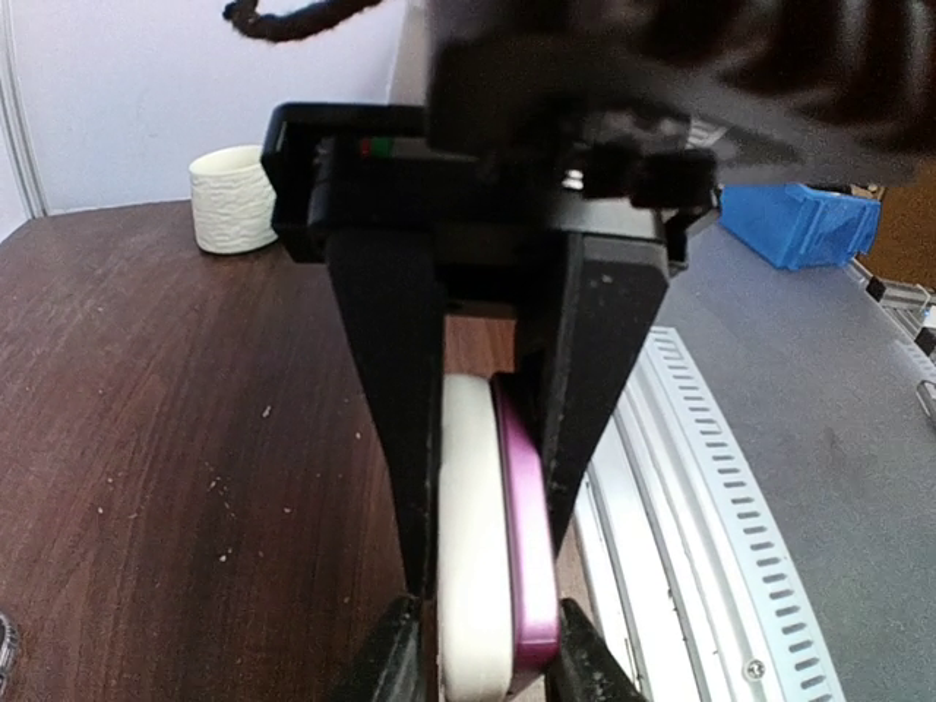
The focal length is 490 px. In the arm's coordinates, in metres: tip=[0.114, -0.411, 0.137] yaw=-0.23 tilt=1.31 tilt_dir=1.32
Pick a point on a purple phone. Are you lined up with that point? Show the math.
Purple phone: pixel (534, 585)
Spot straight below the gripper: (486, 621)
Gap right in the image ≈ 0.007 m
Gap up in the image ≈ -0.002 m
Image right, in the arm's axes = (cos(yaw), sin(yaw)) = (cos(-0.23), sin(-0.23)) = (0.974, -0.228)
Image up, in the arm's axes = (-sin(yaw), cos(yaw)) = (0.228, 0.974)
Move = gap right × image right + gap up × image up = 0.007 × (0.974, -0.228) + (-0.002) × (0.228, 0.974) = (0.006, -0.004) m
Target = tip + move = (0.114, -0.411) + (0.006, -0.004) = (0.120, -0.415) m
Length of the move = √(0.006² + (-0.004)²) = 0.007 m
Lined up (within 0.02 m)? 0.007 < 0.02, so yes
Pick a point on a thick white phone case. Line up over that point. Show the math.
Thick white phone case: pixel (476, 614)
Spot straight below the gripper: (486, 621)
Gap right in the image ≈ -0.004 m
Gap up in the image ≈ -0.007 m
Image right, in the arm's axes = (cos(yaw), sin(yaw)) = (cos(-0.23), sin(-0.23)) = (0.974, -0.228)
Image up, in the arm's axes = (-sin(yaw), cos(yaw)) = (0.228, 0.974)
Move = gap right × image right + gap up × image up = -0.004 × (0.974, -0.228) + (-0.007) × (0.228, 0.974) = (-0.005, -0.006) m
Target = tip + move = (0.114, -0.411) + (-0.005, -0.006) = (0.109, -0.417) m
Length of the move = √((-0.005)² + (-0.006)²) = 0.008 m
Lined up before the move (within 0.02 m)? 0.008 < 0.02, so yes
